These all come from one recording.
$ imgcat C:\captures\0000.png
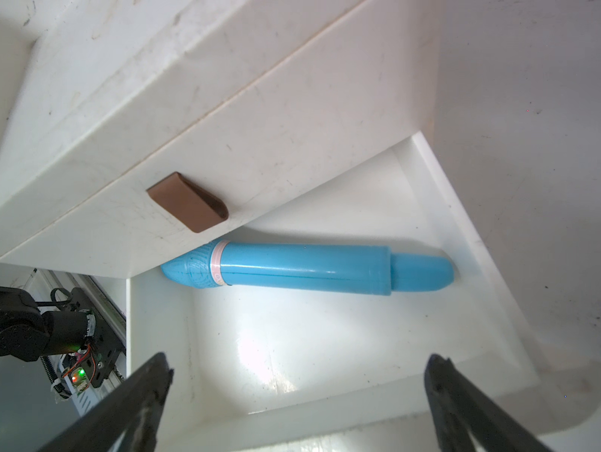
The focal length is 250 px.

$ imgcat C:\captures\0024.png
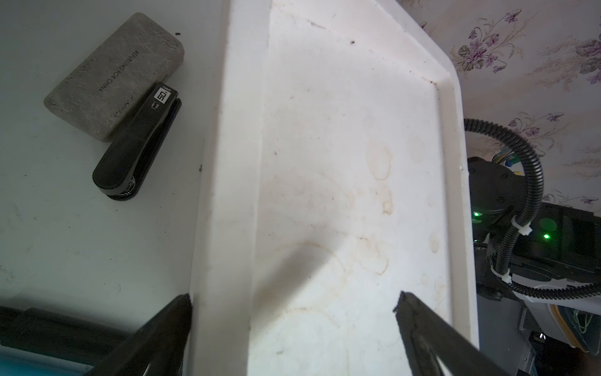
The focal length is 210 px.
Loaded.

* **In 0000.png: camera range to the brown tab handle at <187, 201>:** 0.13 metres.
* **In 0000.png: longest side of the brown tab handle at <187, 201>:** 0.03 metres.
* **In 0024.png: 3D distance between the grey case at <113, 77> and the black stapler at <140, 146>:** 0.09 metres.
